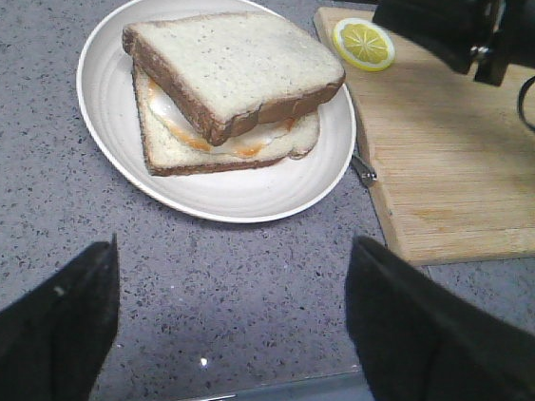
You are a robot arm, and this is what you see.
the sandwich at (244,79) - width - 14.8 centimeters.
